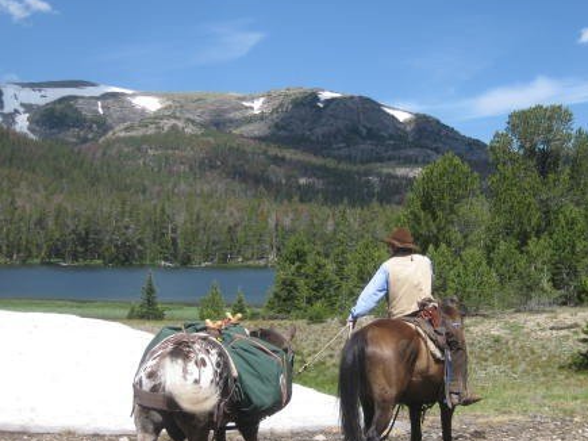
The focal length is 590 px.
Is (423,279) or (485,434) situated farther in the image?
(485,434)

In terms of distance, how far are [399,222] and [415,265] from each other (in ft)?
99.8

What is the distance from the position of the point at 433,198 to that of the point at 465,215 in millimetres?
2259

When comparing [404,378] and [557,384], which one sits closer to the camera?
[404,378]

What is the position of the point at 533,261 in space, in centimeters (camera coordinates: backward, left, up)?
(-3200, -1341, -231)

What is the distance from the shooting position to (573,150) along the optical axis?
46803 mm

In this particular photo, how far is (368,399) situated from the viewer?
21.8 feet

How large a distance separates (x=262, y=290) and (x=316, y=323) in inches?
1686

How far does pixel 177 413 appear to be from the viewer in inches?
215

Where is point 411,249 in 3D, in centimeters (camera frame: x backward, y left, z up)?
(-765, -155, -39)

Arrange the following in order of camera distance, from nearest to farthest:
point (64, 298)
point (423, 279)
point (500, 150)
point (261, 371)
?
point (261, 371), point (423, 279), point (500, 150), point (64, 298)

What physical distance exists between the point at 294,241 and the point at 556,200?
19.9 m

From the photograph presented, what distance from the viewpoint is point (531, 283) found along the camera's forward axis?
30.6 meters

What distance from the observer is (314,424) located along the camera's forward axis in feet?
33.9

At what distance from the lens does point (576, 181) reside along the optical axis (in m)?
45.5

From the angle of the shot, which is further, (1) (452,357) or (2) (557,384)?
(2) (557,384)

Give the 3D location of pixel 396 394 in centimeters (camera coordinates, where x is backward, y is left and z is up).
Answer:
(-659, -118, -199)

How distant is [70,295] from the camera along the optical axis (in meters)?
66.1

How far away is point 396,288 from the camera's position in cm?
756

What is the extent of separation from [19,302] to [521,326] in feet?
141

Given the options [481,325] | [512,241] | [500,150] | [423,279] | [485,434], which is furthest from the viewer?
[500,150]

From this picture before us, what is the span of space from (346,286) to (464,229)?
27.0ft

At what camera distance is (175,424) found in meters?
5.64
